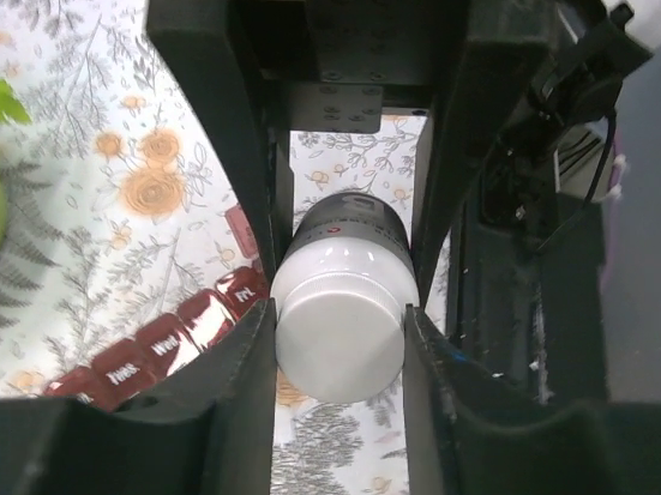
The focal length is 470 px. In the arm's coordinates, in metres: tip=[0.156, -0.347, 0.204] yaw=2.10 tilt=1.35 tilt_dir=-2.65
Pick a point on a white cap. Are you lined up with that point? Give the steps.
White cap: at (338, 326)
Where the gripper would land if lowered vertically: (342, 315)
Error right in the image ≈ -0.004 m
Error up in the image ≈ -0.008 m
Image right, in the arm's axes = (cos(yaw), sin(yaw)) = (cos(2.10), sin(2.10)) = (-0.505, 0.863)
Image up, in the arm's axes = (-sin(yaw), cos(yaw)) = (-0.863, -0.505)
Move = error right × image right + error up × image up = -0.004 × (-0.505, 0.863) + (-0.008) × (-0.863, -0.505) = (0.009, 0.001) m
New position = tip + move = (0.156, -0.347) + (0.009, 0.001) = (0.165, -0.346) m
Length of the move = √(0.009² + 0.001²) = 0.009 m
Lined up (within 0.02 m)? 0.009 < 0.02, so yes
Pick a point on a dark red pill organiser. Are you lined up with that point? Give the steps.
Dark red pill organiser: at (168, 343)
Where the gripper would land if lowered vertically: (342, 315)
Error right in the image ≈ -0.082 m
Error up in the image ≈ 0.032 m (measured parallel to the ground, though from here the point appears below the landing spot)
Image right, in the arm's axes = (cos(yaw), sin(yaw)) = (cos(2.10), sin(2.10)) = (-0.505, 0.863)
Image up, in the arm's axes = (-sin(yaw), cos(yaw)) = (-0.863, -0.505)
Move = error right × image right + error up × image up = -0.082 × (-0.505, 0.863) + 0.032 × (-0.863, -0.505) = (0.014, -0.087) m
New position = tip + move = (0.156, -0.347) + (0.014, -0.087) = (0.170, -0.434) m
Length of the move = √(0.014² + (-0.087)²) = 0.088 m
Lined up (within 0.02 m)? 0.088 ≥ 0.02, so no
